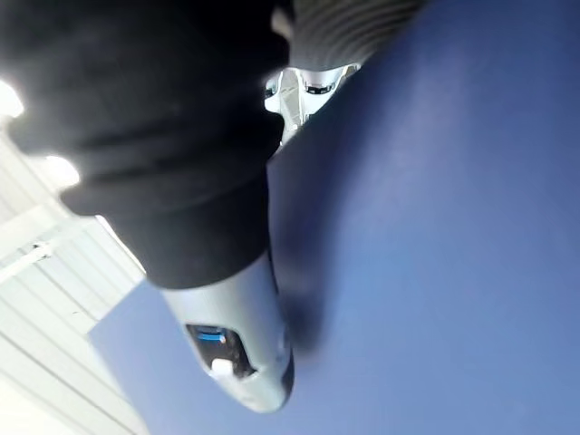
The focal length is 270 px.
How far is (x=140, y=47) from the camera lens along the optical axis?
59 mm

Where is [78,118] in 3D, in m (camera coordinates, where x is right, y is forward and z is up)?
(-0.045, 0.061, 0.025)

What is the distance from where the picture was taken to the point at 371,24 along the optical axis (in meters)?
0.153

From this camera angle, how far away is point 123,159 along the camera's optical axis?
0.224 feet

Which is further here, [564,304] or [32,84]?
[564,304]

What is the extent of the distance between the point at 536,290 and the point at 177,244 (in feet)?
0.470

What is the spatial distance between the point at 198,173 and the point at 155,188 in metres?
0.012

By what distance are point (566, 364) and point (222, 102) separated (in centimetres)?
16.7

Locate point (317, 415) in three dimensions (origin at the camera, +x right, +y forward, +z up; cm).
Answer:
(2.2, 17.0, -11.6)

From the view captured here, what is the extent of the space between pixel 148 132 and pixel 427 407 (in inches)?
6.81

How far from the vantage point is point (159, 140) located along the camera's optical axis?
0.066m

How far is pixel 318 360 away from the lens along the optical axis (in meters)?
0.163

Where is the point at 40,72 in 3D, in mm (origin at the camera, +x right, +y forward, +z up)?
(-49, 55, 32)

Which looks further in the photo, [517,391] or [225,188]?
[517,391]

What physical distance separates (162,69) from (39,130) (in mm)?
31

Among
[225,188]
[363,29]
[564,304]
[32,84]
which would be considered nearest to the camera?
[32,84]

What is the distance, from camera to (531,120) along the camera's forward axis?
104mm

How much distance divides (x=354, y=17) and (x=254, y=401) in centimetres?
21.3

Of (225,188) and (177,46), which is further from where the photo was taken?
(225,188)

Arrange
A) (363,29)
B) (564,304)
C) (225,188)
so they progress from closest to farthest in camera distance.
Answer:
(225,188) < (564,304) < (363,29)

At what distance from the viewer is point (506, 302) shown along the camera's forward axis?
11.7 centimetres

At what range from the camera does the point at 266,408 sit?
0.148m

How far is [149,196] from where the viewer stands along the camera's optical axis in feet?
0.240
